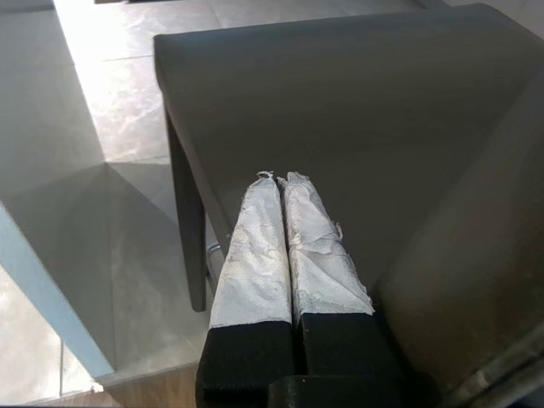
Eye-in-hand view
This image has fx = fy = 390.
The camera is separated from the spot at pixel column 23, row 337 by 734 millimetres.
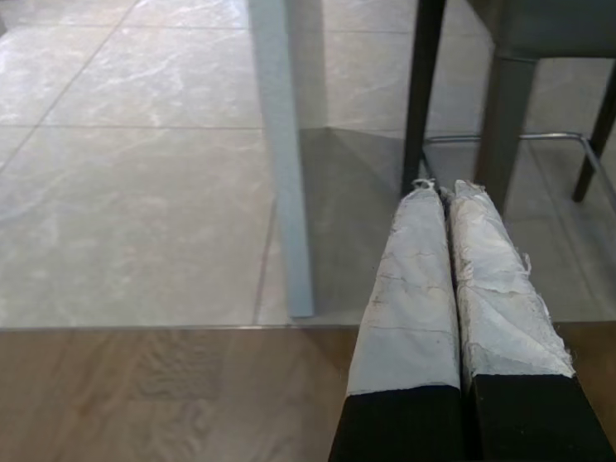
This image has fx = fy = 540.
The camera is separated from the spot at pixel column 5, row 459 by 818 millimetres.
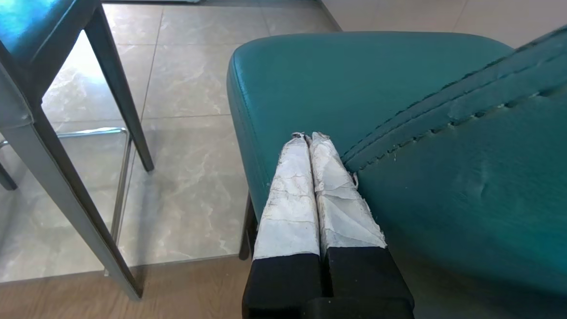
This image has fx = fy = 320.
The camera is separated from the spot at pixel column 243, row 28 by 1796 millimetres.
